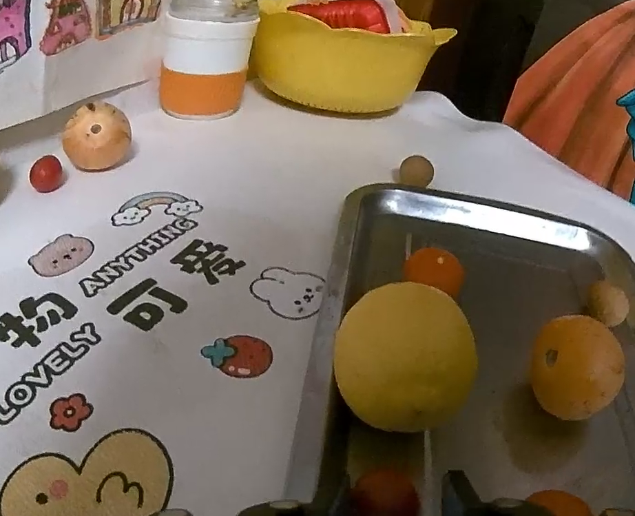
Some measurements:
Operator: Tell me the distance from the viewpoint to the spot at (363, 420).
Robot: Close to 0.186 meters.
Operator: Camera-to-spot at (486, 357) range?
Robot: Approximately 0.243 meters.
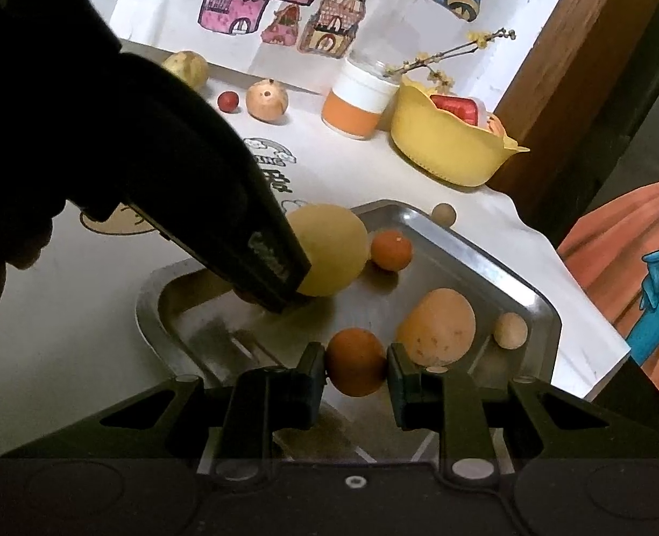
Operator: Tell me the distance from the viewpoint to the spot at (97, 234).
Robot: Close to 0.207 meters.
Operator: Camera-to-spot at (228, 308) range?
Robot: Approximately 0.212 meters.
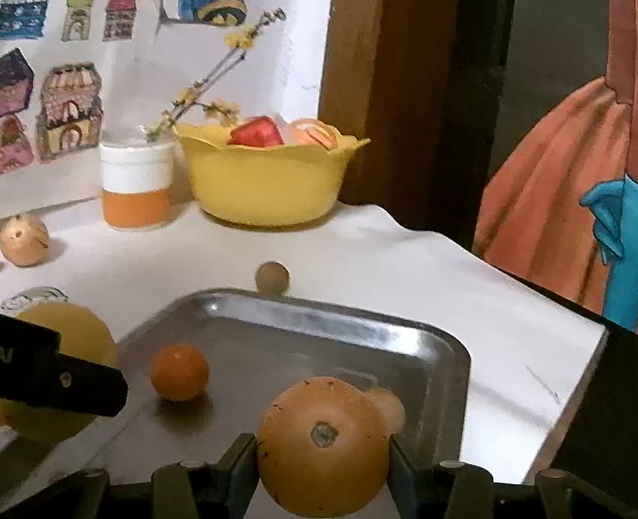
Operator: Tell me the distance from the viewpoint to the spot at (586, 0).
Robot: Close to 0.526 meters.
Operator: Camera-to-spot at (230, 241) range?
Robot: Approximately 0.474 meters.
